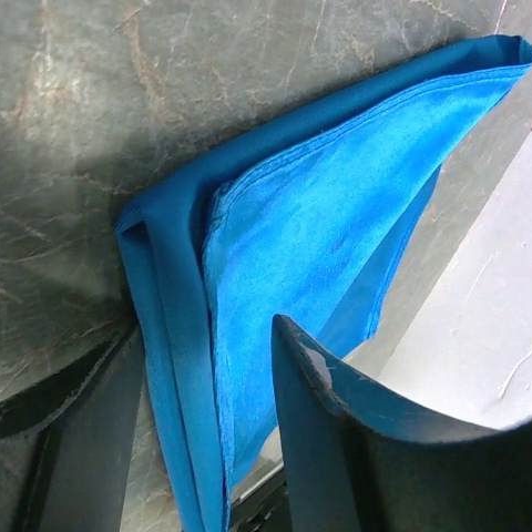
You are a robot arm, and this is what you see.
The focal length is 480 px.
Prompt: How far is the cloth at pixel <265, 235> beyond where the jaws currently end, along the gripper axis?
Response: 1.3 in.

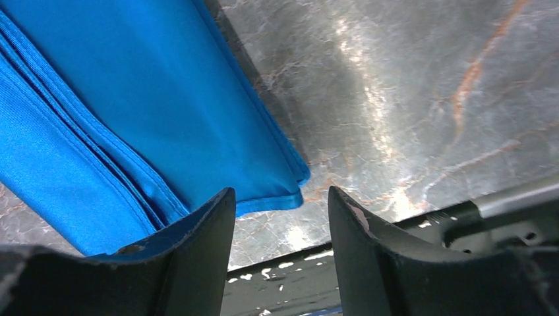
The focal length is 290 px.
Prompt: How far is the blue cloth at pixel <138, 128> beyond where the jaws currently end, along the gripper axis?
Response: 1.6 in.

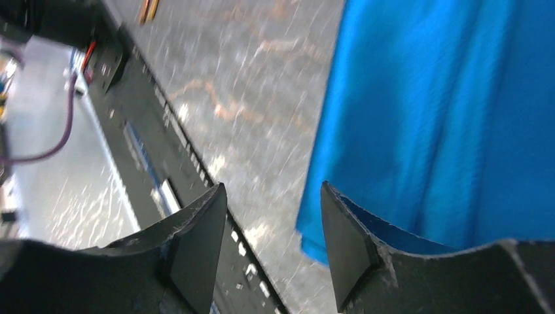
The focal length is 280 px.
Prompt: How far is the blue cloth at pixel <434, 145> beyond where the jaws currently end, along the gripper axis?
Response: 0.6 in.

